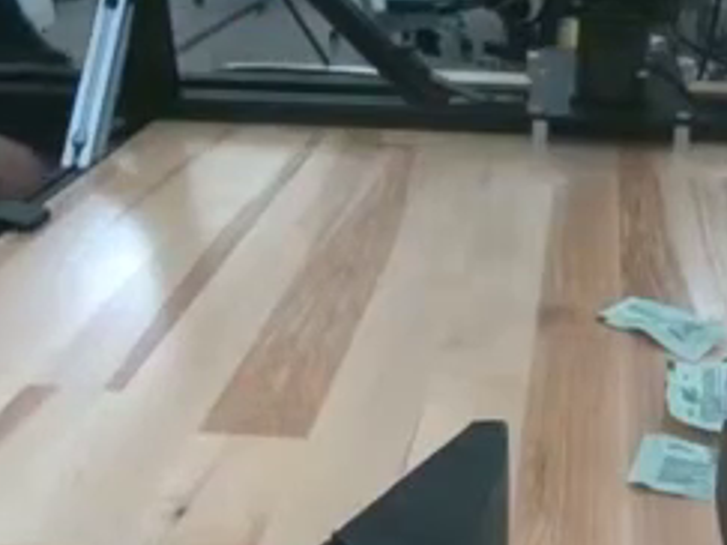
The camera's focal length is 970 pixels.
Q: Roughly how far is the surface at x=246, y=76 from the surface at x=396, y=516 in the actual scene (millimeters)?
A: roughly 784 mm
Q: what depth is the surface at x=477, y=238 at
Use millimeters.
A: roughly 579 mm
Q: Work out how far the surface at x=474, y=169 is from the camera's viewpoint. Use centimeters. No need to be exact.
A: roughly 68 cm
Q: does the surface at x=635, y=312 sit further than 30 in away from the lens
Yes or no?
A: no
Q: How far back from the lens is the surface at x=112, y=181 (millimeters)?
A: roughly 682 mm
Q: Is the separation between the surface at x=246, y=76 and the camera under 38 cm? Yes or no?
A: no
